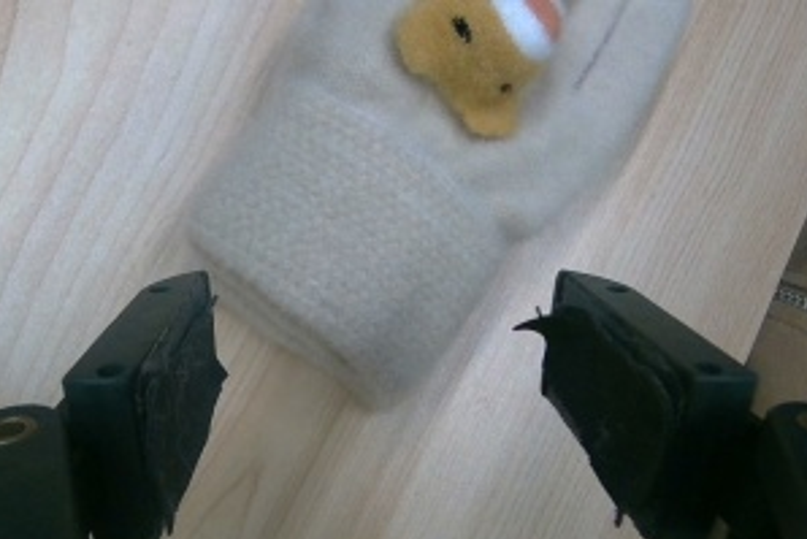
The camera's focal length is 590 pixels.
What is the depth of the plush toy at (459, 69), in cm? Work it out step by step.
Real span: about 3.2 cm
Edges: (410, 69), (540, 69)
Apparent span = 540 - 410 = 130 px
Distance from the camera = focal length * real span / apparent span = 590 * 3.2 / 130 = 14.5 cm
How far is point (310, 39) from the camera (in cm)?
15.5
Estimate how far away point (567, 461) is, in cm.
18.2
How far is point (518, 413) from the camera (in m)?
0.181
